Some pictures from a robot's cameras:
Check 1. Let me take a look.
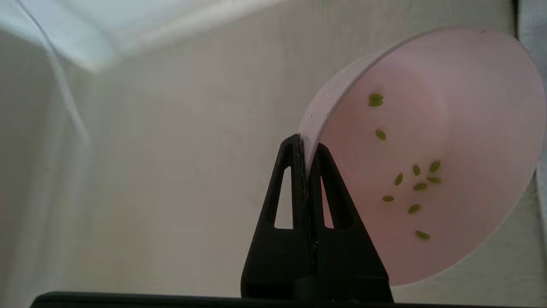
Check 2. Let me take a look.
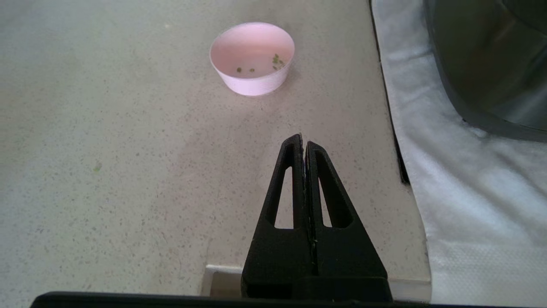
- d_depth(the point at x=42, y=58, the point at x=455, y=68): 19 centimetres.
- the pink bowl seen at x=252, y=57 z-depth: 45 centimetres.
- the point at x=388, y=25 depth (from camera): 48 centimetres.
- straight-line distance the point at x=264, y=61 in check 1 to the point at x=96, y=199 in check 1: 46 centimetres.
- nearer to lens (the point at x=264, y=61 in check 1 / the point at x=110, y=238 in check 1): The point at x=264, y=61 in check 1.
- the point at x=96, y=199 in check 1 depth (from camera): 59 centimetres.
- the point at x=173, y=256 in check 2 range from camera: 30 centimetres.
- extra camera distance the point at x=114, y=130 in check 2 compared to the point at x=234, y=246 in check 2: 9 centimetres.
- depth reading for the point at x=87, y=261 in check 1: 56 centimetres.
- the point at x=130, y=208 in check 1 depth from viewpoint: 54 centimetres.
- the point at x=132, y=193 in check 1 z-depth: 55 centimetres.
